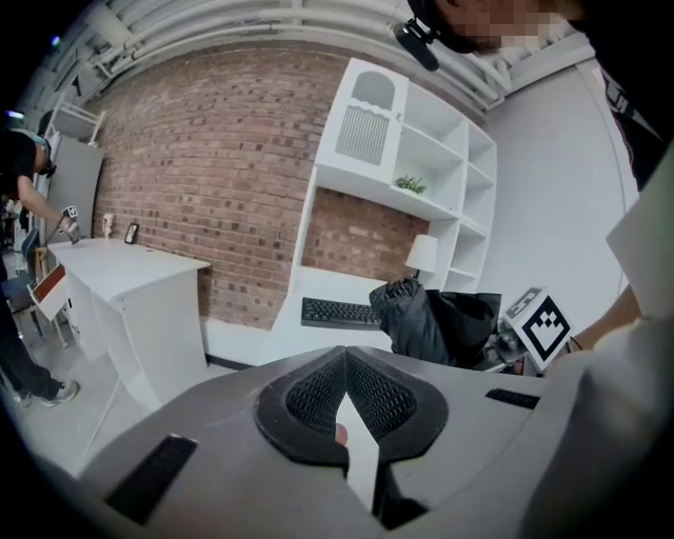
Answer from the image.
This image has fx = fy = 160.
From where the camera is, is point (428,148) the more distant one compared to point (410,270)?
No
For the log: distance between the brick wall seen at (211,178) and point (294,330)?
976 millimetres
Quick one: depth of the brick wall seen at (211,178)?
695 millimetres
